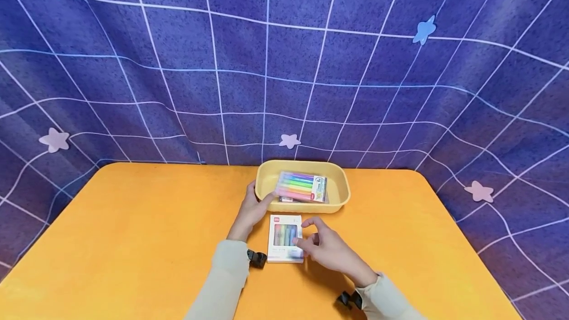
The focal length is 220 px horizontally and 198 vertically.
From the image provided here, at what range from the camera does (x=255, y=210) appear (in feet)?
1.535

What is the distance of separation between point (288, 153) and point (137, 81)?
0.418 meters

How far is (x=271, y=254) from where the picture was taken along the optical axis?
0.470 meters

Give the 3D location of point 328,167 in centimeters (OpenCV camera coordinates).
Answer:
(12.9, 2.5, 63.1)

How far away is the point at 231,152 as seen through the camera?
63.2cm

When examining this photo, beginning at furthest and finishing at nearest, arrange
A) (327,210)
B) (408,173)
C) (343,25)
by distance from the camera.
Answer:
1. (408,173)
2. (327,210)
3. (343,25)

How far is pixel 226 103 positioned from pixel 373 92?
0.344 m

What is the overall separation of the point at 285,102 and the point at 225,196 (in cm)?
31.3

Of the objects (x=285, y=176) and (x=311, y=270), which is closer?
(x=311, y=270)

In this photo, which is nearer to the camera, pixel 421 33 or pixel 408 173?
pixel 421 33

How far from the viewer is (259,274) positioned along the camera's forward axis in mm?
443

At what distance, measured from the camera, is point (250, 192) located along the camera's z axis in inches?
20.81

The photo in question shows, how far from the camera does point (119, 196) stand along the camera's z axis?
567 mm

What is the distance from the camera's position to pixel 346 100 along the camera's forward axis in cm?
50.3

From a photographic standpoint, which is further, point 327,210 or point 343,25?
point 327,210

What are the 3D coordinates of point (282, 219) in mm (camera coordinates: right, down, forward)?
(-5, 163, 535)

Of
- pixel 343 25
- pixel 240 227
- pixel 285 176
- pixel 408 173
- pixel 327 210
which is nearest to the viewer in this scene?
pixel 343 25

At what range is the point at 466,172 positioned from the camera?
0.569 metres

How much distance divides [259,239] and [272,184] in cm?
17.3

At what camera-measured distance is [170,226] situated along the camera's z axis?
0.513 meters

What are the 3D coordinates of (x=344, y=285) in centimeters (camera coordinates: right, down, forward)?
(12.1, 28.2, 43.6)

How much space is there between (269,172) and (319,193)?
156 millimetres

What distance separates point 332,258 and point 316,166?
314mm
